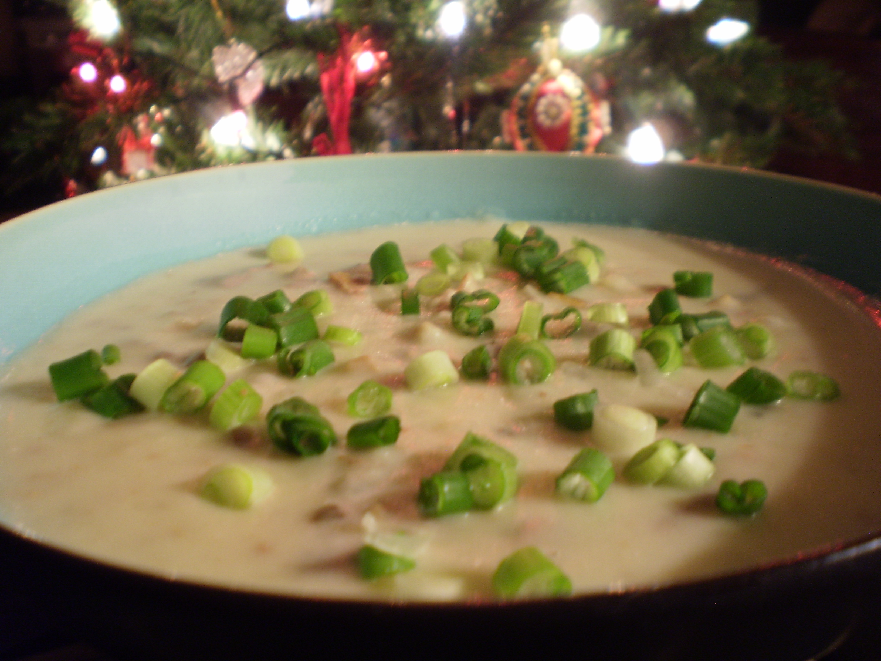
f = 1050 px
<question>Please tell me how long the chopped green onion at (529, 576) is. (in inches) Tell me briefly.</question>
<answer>About 0.4 inches.</answer>
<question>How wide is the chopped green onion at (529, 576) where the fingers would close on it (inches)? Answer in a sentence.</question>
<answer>I'd say 0.3 inches.</answer>
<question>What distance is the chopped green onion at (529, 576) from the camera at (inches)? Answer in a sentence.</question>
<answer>I'd estimate 5.9 inches.</answer>
